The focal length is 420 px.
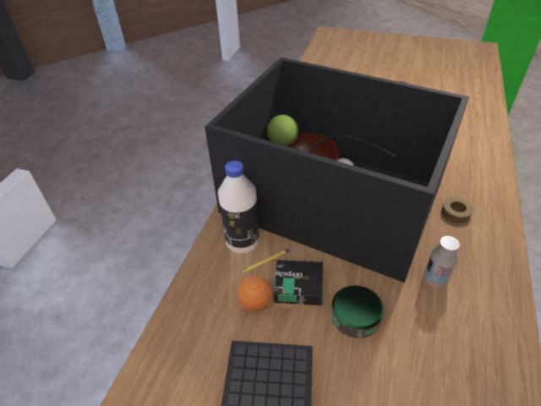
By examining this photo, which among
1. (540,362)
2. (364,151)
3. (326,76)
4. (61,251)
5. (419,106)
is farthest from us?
(61,251)

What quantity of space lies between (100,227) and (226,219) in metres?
1.35

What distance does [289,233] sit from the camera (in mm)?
837

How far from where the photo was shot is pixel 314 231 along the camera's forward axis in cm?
79.6

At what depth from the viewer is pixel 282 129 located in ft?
3.02

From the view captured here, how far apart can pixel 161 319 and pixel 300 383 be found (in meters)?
0.26

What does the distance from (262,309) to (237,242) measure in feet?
0.49

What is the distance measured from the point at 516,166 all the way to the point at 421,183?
1511 mm

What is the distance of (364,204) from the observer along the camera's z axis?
0.69m

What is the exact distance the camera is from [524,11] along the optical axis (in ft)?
6.87

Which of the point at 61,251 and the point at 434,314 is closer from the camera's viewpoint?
the point at 434,314

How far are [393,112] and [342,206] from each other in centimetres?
29.0

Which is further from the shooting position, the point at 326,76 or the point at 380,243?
the point at 326,76

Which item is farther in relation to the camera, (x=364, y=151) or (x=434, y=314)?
(x=364, y=151)

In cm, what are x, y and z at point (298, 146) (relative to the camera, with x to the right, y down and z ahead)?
(6.6, -13.2, 99.5)

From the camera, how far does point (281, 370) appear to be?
0.65 m

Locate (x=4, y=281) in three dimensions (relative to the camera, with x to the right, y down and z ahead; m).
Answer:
(-1.084, 0.319, 1.731)

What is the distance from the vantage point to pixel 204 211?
198.2 cm

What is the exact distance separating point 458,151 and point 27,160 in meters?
2.19

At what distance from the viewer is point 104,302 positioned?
1.64 m

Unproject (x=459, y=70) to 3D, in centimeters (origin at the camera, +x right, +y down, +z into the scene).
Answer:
(59.0, -41.3, 132.6)

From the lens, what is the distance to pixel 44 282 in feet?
5.64

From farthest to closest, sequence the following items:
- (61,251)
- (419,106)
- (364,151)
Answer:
1. (61,251)
2. (364,151)
3. (419,106)
